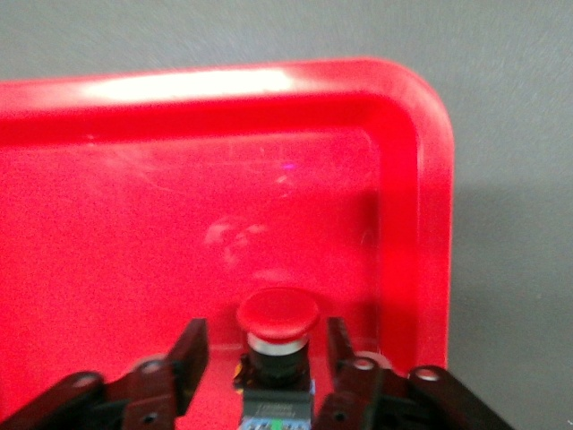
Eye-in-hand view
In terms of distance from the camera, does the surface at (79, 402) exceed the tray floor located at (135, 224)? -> nope
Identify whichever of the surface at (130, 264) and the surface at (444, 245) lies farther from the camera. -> surface at (130, 264)
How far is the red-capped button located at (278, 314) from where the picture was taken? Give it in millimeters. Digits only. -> 156
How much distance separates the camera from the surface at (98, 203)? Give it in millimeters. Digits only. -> 176
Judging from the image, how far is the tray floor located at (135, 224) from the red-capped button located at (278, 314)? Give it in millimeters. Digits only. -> 87
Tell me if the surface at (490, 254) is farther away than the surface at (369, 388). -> yep
